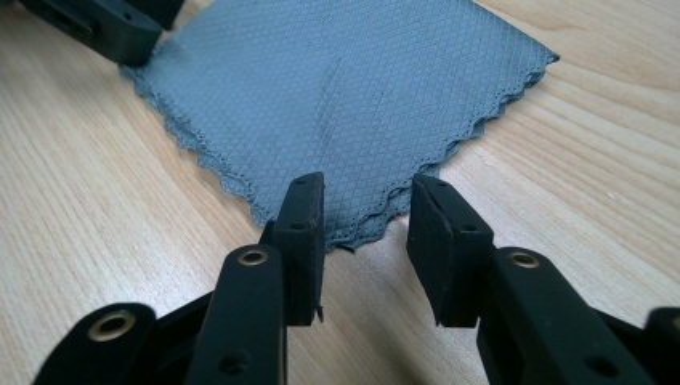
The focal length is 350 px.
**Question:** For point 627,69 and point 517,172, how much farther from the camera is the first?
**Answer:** Approx. 2.2 centimeters.

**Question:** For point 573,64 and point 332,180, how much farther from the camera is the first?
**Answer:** Approx. 4.0 centimeters.

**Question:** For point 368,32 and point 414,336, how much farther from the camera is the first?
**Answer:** Approx. 5.0 centimeters.

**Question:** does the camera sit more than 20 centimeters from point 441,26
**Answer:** No.

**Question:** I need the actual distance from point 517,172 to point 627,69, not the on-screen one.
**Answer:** Approx. 7.5 centimeters.

